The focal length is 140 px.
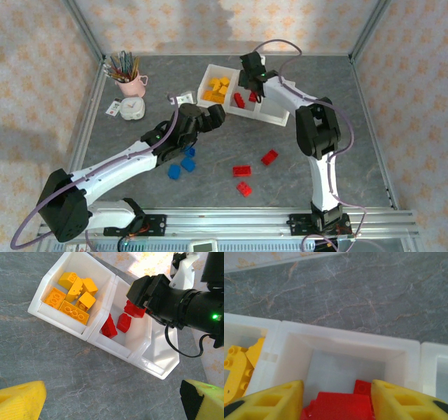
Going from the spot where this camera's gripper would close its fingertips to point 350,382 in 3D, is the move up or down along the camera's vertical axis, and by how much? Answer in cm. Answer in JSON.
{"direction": "down", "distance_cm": 2.6}

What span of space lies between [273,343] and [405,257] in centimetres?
24.0

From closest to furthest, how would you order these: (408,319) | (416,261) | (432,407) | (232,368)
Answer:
(432,407) < (232,368) < (408,319) < (416,261)

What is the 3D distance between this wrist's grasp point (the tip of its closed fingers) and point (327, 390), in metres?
0.092

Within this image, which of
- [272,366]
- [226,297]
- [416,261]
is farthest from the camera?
[226,297]

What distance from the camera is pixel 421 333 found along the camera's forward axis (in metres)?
0.184

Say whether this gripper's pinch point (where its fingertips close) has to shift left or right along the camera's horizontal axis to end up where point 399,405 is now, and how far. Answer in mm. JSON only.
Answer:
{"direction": "right", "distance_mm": 27}

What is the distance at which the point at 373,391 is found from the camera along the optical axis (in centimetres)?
8.8

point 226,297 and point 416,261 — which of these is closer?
point 416,261

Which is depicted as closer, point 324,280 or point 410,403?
point 410,403

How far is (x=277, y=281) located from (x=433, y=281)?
0.258m

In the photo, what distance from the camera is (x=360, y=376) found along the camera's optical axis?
0.176m

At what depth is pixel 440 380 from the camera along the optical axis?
0.528 feet

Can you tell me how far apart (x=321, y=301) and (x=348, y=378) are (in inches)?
4.90

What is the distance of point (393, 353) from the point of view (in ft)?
0.378

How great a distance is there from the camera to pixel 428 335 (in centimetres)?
18.3

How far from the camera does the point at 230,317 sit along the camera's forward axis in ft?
0.453

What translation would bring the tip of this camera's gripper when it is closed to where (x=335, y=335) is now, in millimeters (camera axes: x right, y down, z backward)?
(-2, -34, -24)

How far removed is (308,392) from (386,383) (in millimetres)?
126

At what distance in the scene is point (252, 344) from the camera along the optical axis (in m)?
0.210

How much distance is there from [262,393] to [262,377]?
4.9 centimetres

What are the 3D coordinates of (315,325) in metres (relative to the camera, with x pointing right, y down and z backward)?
(-0.033, -0.015, -0.209)

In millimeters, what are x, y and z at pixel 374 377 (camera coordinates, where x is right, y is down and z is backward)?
(47, 54, -173)

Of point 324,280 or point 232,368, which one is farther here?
point 324,280

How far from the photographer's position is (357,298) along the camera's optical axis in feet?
0.699

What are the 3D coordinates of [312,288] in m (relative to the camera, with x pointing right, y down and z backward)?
(-0.042, -0.078, -0.230)

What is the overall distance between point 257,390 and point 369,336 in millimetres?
102
